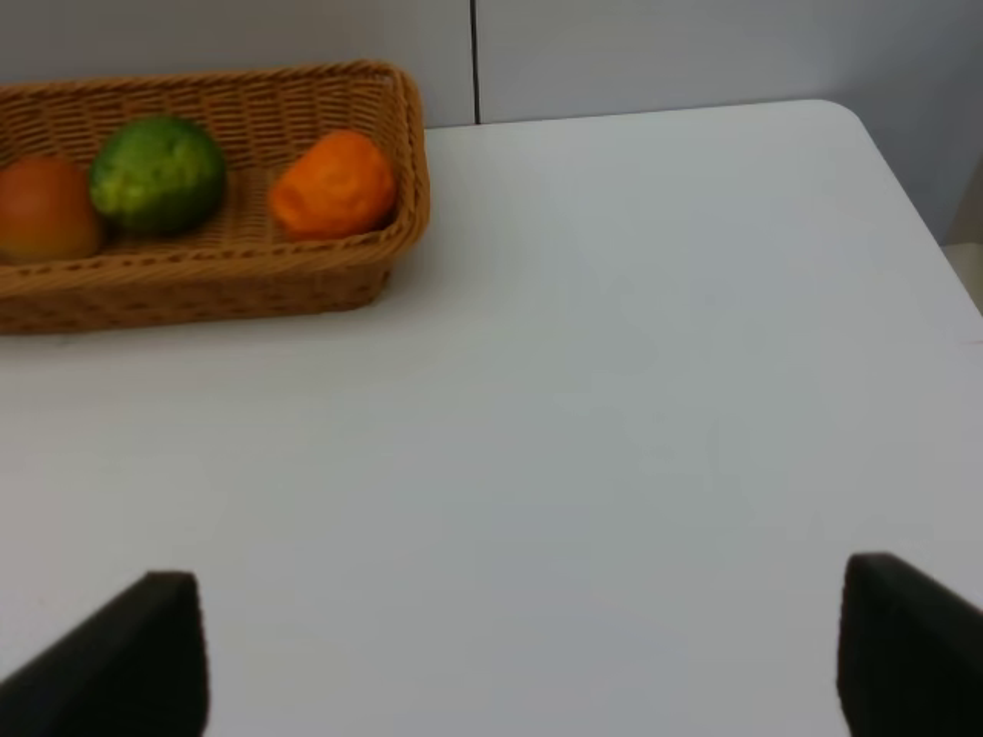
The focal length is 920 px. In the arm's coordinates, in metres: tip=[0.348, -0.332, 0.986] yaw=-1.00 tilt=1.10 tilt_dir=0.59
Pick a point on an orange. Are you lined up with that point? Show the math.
Orange: pixel (335, 192)
Spot straight below the gripper: below the picture
Gap right in the picture: about -0.097 m
Gap up in the picture: about 0.357 m
Picture right, in the arm's axes = (cos(yaw), sin(yaw)) = (cos(-1.00), sin(-1.00)) = (0.540, -0.841)
Picture up, in the arm's axes = (-sin(yaw), cos(yaw)) = (0.841, 0.540)
Move = gap right * picture right + gap up * picture up = -0.097 * (0.540, -0.841) + 0.357 * (0.841, 0.540) = (0.248, 0.274) m
Target = tip + move = (0.348, -0.332) + (0.248, 0.274) = (0.596, -0.058) m
Length of the move = sqrt(0.248^2 + 0.274^2) = 0.370 m
Lined up (within 0.02 m)? 0.370 >= 0.02, so no
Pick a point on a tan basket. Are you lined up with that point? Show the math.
Tan basket: pixel (237, 267)
Spot straight below the gripper: below the picture
Gap right in the picture: about -0.145 m
Gap up in the picture: about 0.306 m
Picture right, in the arm's axes = (cos(yaw), sin(yaw)) = (cos(-1.00), sin(-1.00)) = (0.540, -0.841)
Picture up, in the arm's axes = (-sin(yaw), cos(yaw)) = (0.841, 0.540)
Move = gap right * picture right + gap up * picture up = -0.145 * (0.540, -0.841) + 0.306 * (0.841, 0.540) = (0.179, 0.287) m
Target = tip + move = (0.348, -0.332) + (0.179, 0.287) = (0.527, -0.045) m
Length of the move = sqrt(0.179^2 + 0.287^2) = 0.338 m
Lined up (within 0.02 m)? 0.338 >= 0.02, so no
